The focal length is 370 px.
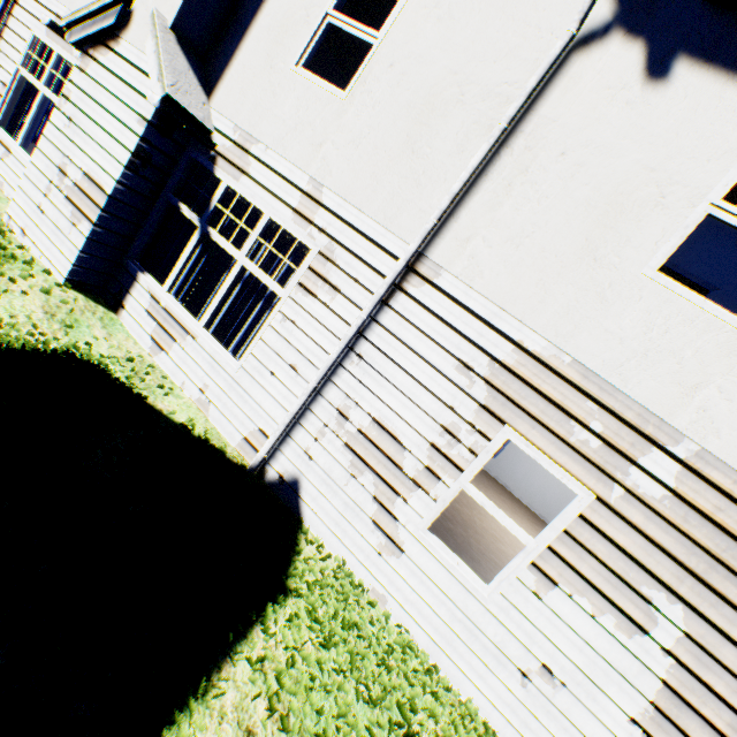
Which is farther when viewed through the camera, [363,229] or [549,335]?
[363,229]

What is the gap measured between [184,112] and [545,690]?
7956 mm

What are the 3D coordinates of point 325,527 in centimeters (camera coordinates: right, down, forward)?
(-53, 196, 454)

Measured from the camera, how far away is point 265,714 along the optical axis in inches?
103

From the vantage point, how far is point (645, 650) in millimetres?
3383

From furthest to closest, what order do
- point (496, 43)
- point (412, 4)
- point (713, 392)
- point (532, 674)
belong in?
point (412, 4) → point (496, 43) → point (532, 674) → point (713, 392)

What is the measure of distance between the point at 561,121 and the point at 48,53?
960 cm

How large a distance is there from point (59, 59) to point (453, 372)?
9144mm

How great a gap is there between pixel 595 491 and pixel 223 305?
17.4 ft

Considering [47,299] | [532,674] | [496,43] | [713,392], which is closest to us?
[713,392]

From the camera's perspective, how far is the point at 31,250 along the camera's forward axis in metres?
5.79

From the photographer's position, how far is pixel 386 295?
4.37 meters

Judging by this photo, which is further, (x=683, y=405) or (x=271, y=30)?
(x=271, y=30)

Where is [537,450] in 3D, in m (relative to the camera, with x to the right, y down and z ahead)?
(1.71, 0.84, 3.74)

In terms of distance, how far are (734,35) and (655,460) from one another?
3.90m

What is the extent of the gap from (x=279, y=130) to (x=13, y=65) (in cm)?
671

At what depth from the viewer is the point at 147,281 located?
5.71 m

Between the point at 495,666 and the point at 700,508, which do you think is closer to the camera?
the point at 700,508

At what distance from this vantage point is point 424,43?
4.32 m

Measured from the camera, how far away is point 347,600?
12.9 feet

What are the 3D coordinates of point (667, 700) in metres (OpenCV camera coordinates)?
(2.69, 2.99, 3.31)

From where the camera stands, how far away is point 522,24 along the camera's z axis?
13.0 ft

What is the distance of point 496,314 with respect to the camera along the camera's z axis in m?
3.93
